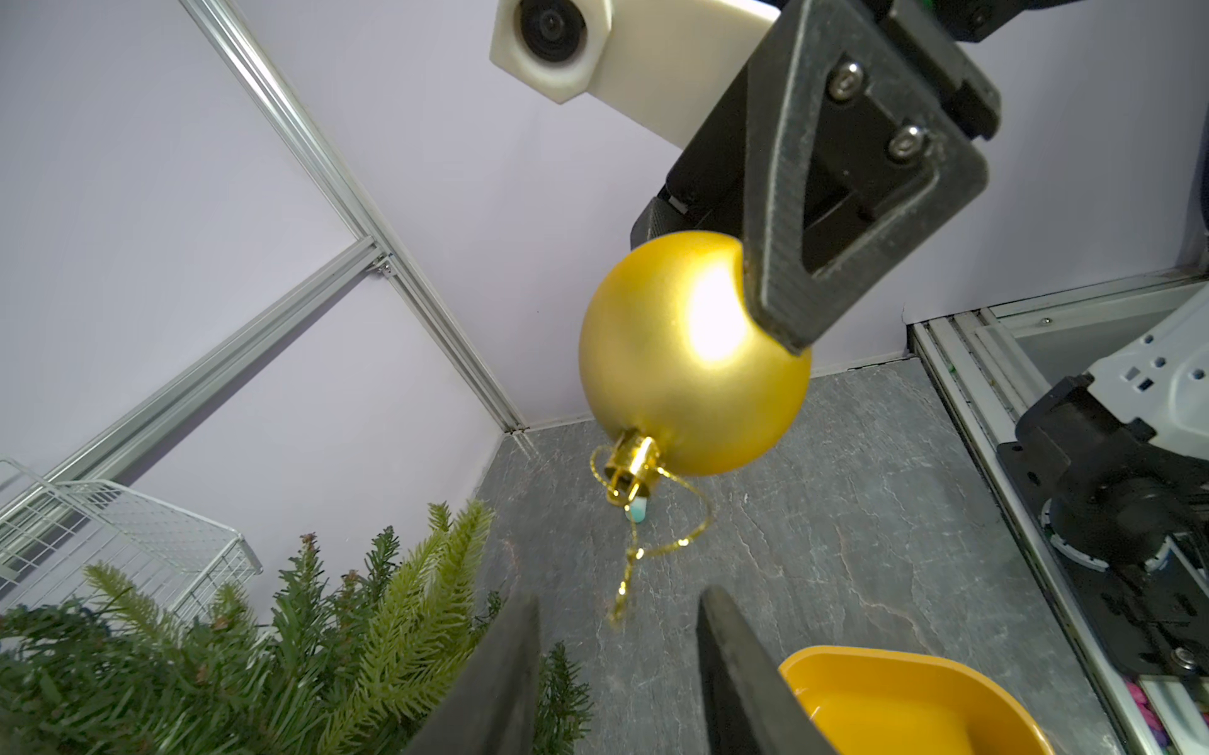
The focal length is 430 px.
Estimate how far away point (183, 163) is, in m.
0.486
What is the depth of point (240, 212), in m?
0.532
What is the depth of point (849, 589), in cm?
40.8
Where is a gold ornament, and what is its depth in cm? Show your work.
Position in the image: (694, 389)
Opposite edges: (611, 272), (735, 467)
Apparent span = sqrt((735 - 611)**2 + (467 - 272)**2) = 231 px
Physical span ~ 5.0 cm
Depth = focal length * physical span / apparent span = 430 * 5.0 / 231 = 9.3 cm
